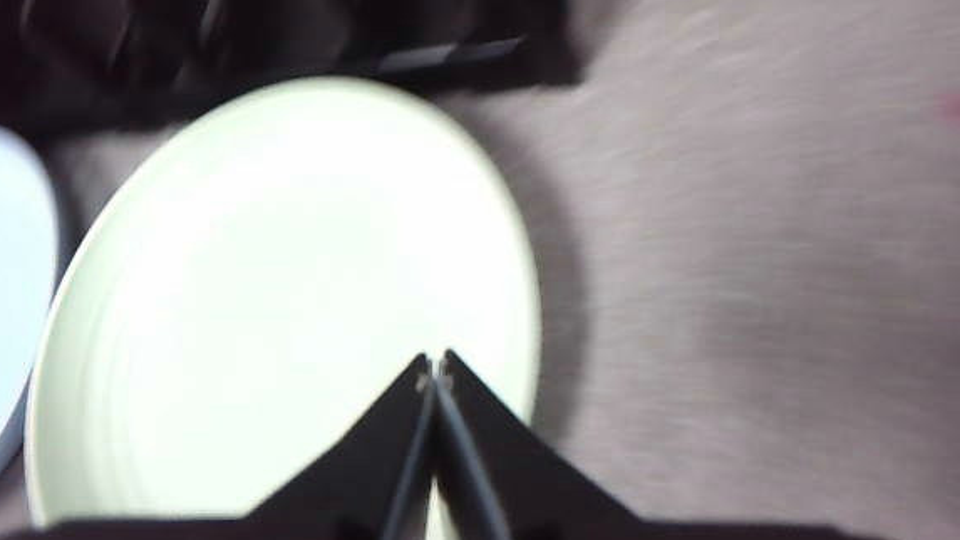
To line the gripper up with the pale green plate @ 320,235, it needs to move 4.6 cm to the left.
From the viewpoint of this photo, the pale green plate @ 320,235 is 29.5 cm away.
